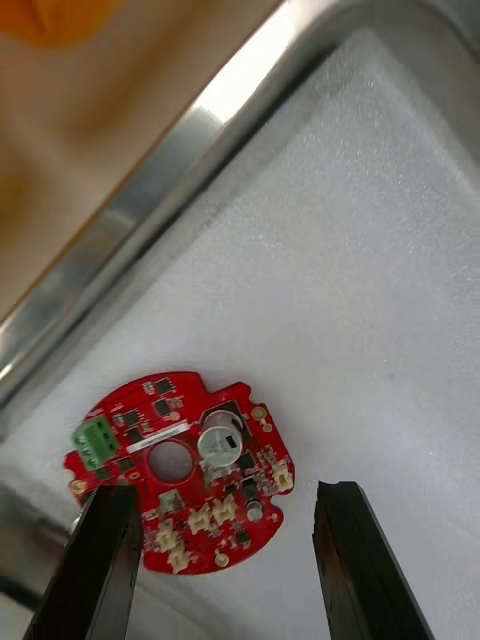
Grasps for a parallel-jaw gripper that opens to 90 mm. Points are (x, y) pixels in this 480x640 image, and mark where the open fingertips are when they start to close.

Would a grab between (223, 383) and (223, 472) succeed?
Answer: Yes

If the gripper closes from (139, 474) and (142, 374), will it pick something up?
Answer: No

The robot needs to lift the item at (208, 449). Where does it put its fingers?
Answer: [[172, 423], [269, 434]]

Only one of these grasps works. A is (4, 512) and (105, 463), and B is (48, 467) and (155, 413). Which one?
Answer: B

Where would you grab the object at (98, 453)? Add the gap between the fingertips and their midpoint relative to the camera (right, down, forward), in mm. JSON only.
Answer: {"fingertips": [[65, 454], [134, 423]], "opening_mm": 33, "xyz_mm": [-52, 52, 157]}

